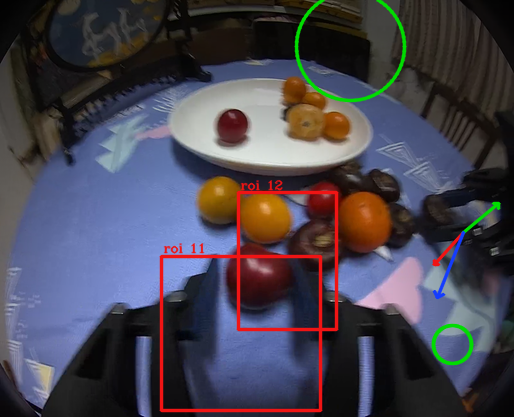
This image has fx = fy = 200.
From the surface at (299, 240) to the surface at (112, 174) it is 23 cm.
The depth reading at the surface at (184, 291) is 8 cm.
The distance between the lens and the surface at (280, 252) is 14 cm.
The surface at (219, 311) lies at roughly 12 cm from the camera.
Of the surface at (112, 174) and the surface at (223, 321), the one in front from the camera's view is the surface at (223, 321).
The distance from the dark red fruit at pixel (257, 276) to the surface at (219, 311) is 4 cm.
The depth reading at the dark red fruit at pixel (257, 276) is 10 cm.
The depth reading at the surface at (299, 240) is 13 cm.
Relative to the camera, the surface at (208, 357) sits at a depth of 10 cm.
